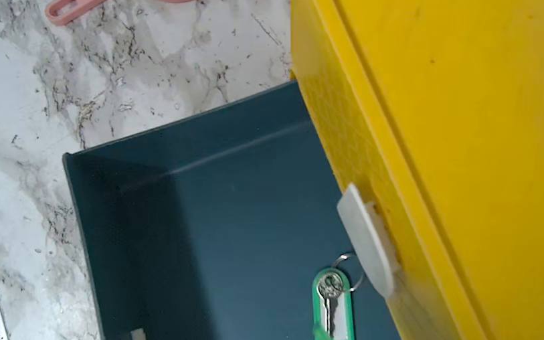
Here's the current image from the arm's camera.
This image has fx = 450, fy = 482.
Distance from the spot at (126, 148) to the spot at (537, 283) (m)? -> around 0.199 m
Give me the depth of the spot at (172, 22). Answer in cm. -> around 40.3 cm
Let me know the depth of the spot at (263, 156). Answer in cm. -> around 28.6 cm
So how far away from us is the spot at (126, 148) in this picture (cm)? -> around 24.5 cm
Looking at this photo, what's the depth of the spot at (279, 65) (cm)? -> around 39.0 cm
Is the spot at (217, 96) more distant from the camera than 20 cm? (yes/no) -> yes
